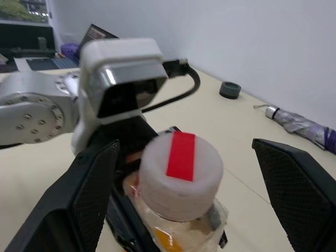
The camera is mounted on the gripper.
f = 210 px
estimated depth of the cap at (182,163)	96 mm.
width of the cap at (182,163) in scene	38 mm.
